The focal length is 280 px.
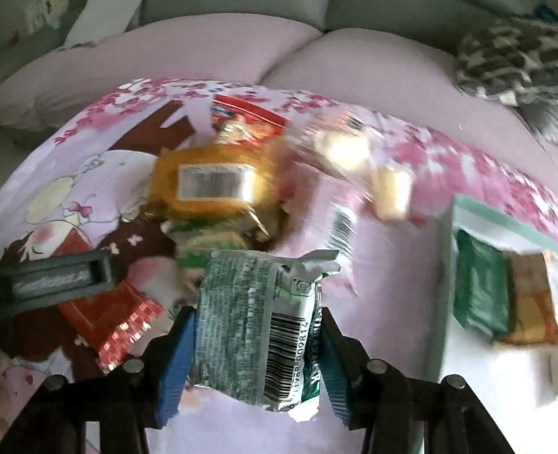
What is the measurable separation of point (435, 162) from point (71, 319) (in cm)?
36.9

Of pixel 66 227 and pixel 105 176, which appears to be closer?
pixel 66 227

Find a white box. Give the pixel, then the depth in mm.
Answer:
(447,282), 163 mm

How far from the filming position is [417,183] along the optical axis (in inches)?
9.82

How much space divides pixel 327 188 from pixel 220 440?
0.181 metres

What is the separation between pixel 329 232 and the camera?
6.85 inches

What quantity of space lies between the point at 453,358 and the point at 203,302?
0.169 metres

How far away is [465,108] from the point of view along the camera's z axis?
0.352 metres

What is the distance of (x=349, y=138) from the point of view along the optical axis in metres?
0.216

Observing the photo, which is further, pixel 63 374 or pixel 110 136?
pixel 110 136

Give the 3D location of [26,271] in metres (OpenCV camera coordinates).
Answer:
(-0.100, 0.017, 0.077)

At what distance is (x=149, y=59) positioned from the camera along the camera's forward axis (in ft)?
1.663

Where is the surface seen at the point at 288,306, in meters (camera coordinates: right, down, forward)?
(0.004, 0.028, 0.097)

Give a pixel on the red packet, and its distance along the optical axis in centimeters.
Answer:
(110, 319), 15.7 centimeters

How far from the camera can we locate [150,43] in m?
0.583

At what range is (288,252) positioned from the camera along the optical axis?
0.553 feet

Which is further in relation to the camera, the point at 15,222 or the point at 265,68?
the point at 265,68

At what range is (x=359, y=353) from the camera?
3.21 inches

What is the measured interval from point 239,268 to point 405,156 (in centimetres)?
24.1
